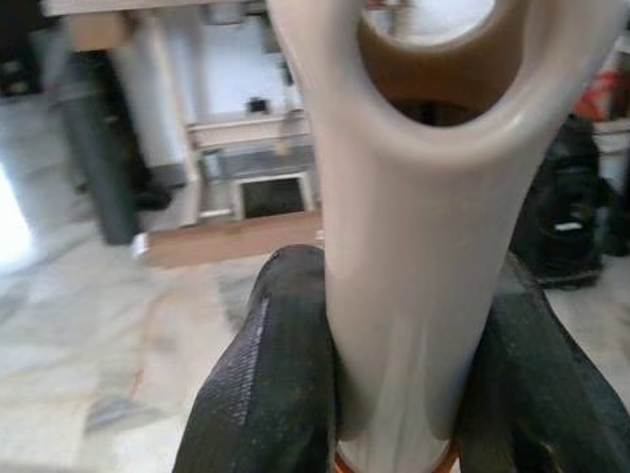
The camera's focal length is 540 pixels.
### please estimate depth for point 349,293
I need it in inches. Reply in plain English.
Close to 3 in.

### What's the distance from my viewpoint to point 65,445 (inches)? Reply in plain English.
Around 41 in.

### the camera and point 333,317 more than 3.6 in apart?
nope

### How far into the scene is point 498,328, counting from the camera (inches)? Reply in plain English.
Looks like 3 in.

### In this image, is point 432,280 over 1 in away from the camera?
yep

